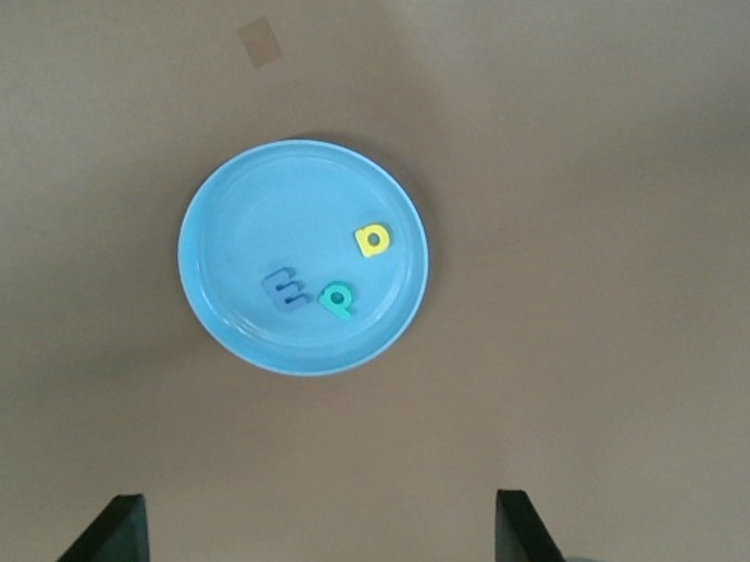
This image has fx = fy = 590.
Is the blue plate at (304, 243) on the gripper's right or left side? left
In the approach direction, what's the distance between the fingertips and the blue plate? Still 321 mm.
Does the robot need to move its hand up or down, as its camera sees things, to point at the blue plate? That's a move up.
